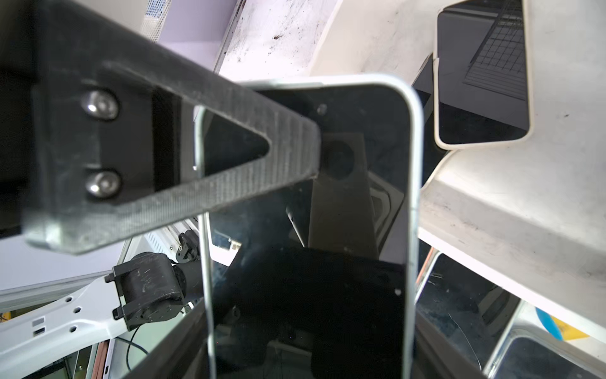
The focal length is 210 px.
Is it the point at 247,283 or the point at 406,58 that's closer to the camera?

I'd say the point at 247,283.

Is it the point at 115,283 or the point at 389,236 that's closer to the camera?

I'd say the point at 389,236.

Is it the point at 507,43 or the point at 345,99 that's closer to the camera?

I'd say the point at 345,99.

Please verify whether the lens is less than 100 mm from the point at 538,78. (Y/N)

N

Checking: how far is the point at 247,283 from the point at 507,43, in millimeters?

That's roughly 326 mm.

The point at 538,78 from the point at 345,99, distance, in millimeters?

Roughly 272 mm in a straight line.

